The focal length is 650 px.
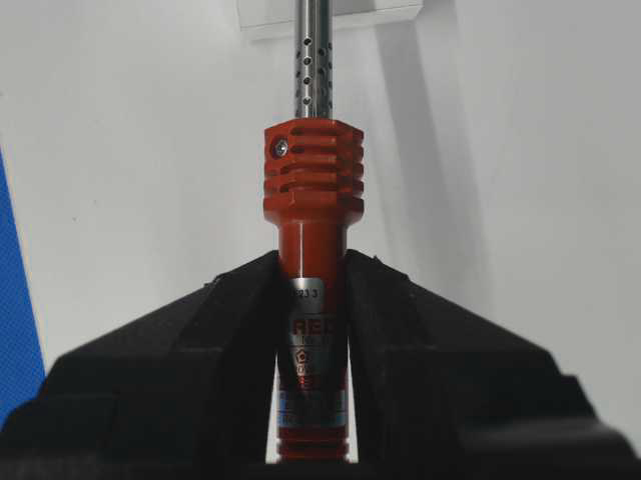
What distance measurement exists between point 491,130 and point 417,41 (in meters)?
0.04

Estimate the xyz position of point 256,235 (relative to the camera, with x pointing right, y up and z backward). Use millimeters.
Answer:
(-20, 5, -215)

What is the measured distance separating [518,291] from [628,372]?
0.05 m

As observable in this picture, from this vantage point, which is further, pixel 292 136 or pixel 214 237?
pixel 214 237

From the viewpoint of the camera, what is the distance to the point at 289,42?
0.21 metres

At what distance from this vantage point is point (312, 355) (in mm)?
143

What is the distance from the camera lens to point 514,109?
0.21m

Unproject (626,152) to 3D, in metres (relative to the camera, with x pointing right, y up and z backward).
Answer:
(0.103, 0.032, -0.217)

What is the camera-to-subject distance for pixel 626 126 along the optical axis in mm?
216

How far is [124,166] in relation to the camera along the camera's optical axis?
21.4 cm

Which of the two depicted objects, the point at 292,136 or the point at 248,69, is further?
the point at 248,69

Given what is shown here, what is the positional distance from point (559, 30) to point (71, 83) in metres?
0.16

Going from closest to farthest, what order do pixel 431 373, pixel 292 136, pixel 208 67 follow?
pixel 431 373 < pixel 292 136 < pixel 208 67

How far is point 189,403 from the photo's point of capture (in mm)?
72

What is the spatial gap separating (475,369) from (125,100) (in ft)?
0.56

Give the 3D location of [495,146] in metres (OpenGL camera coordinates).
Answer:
(0.059, 0.034, -0.215)

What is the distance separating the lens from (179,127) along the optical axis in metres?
0.21

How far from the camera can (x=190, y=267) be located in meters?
0.21

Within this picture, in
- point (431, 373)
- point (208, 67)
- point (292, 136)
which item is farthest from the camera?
point (208, 67)

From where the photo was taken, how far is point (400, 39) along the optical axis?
213 mm

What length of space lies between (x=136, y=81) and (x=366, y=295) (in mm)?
135

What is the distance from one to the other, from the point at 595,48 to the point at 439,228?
7.9 cm
